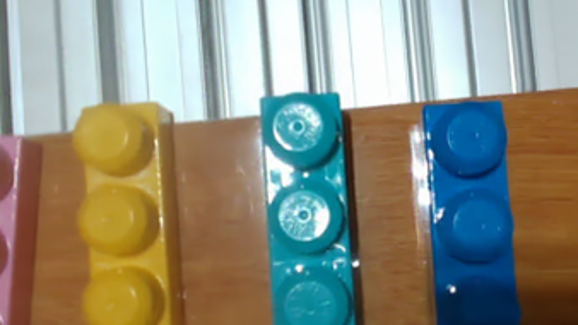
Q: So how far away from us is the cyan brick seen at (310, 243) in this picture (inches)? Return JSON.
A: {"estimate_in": 10.9}
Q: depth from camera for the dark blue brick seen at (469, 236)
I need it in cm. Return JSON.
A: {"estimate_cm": 27.2}
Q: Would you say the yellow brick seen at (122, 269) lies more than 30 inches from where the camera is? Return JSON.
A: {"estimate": false}
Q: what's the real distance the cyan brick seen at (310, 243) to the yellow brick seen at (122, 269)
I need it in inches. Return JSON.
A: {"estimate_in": 3.0}
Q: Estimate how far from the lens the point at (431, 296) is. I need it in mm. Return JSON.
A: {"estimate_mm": 323}
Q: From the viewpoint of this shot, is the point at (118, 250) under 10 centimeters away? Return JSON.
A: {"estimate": false}
